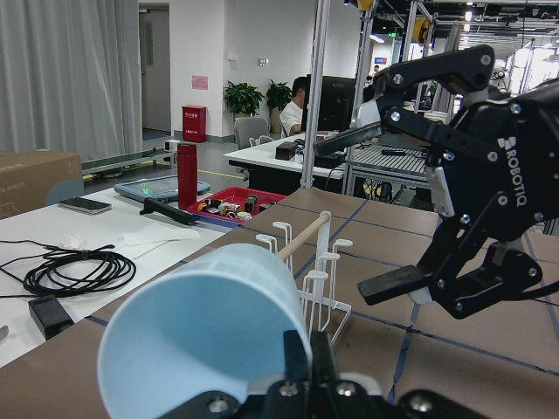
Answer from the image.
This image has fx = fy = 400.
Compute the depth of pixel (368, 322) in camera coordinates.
70.5 cm.
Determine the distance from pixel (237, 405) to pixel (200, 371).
Approximately 8.2 cm.
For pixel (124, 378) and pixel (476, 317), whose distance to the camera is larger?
Probably pixel (476, 317).
